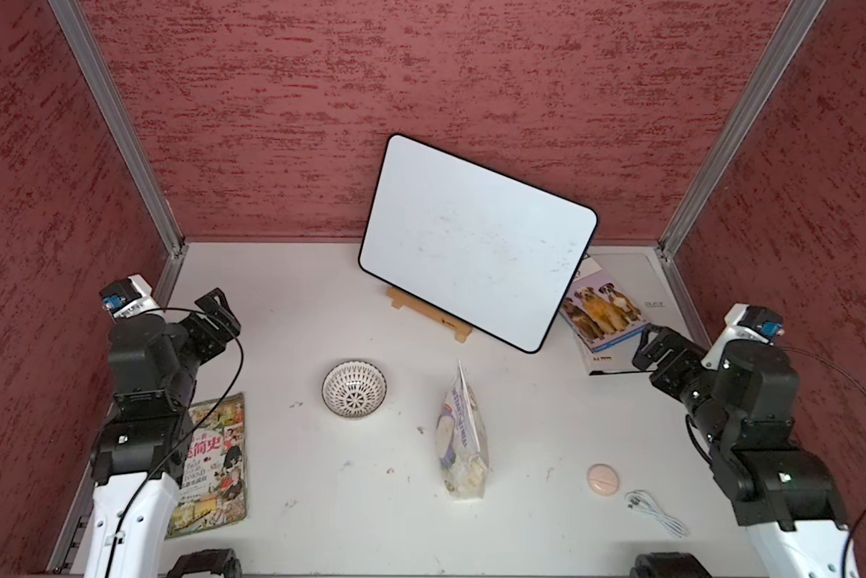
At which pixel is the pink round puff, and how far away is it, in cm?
(603, 480), 86.5 cm
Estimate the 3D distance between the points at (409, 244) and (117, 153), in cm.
61.3
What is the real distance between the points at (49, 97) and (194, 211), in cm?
40.2
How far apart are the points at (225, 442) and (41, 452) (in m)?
0.274
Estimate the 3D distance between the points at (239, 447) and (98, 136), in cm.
63.6
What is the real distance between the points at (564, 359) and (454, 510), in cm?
37.7
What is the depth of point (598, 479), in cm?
86.9
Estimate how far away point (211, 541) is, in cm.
82.3
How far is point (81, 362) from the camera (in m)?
0.916
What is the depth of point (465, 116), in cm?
101.6
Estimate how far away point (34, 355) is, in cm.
79.7
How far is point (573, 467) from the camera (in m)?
0.892
